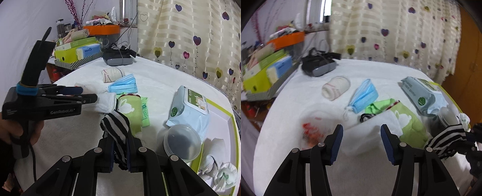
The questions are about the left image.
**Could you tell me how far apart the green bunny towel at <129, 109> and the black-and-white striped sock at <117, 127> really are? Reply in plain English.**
Around 11.3 cm, point to point.

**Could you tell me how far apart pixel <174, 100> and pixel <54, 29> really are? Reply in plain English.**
Around 122.0 cm, point to point.

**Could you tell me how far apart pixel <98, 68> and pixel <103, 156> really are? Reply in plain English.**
Around 43.6 cm, point to point.

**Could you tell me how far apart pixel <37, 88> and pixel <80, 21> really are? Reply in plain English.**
Around 99.8 cm, point to point.

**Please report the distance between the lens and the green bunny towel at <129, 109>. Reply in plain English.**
Approximately 21.2 cm.

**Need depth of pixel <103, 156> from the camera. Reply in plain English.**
The depth is 7.2 cm.

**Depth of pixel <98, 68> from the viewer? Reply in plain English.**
That's 45.7 cm.

